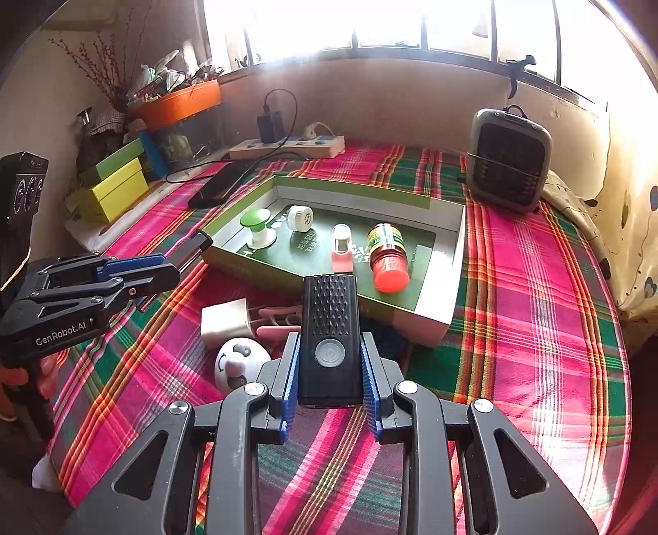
what depth is the white cube plug at (226, 323) at
Tell me briefly.
Answer: 17.7cm.
How far is the round button at (330, 352) from where the picture was taken? Tell me briefly.
Answer: About 10.5cm.
What's the distance to the point at (193, 416) from the camera position? Tell me briefly.
Answer: Somewhere near 6.5cm.
At what distance from the camera does the point at (230, 216) appear? Tell me briefly.
Answer: The camera is 26.9cm from the point at (230, 216).
Looking at this photo, what's the depth of the point at (494, 304)? Tell me briefly.
Answer: That's 18.5cm.
Please tell me the depth of the point at (411, 257) as seen from the camera. Tell me briefly.
Answer: Roughly 23.0cm.
